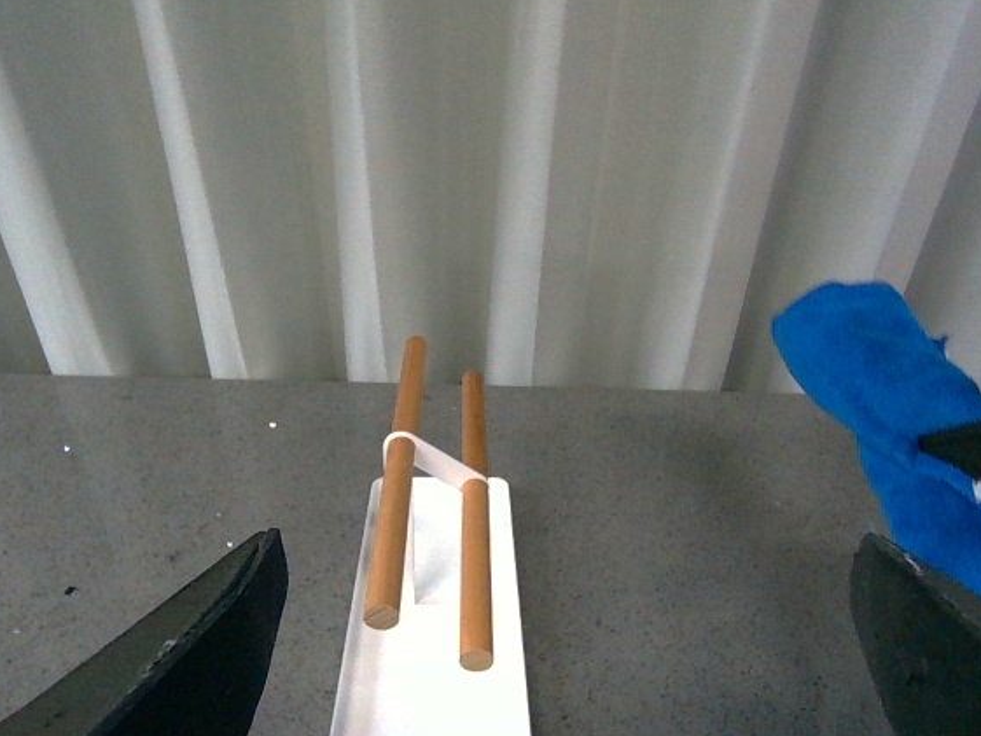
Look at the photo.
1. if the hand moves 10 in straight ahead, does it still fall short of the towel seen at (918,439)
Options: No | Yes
No
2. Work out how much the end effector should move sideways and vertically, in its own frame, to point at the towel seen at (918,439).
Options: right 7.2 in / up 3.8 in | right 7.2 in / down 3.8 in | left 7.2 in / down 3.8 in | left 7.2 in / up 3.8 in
right 7.2 in / down 3.8 in
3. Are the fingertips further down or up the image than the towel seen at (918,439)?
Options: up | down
down
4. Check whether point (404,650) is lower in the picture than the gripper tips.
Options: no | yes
yes
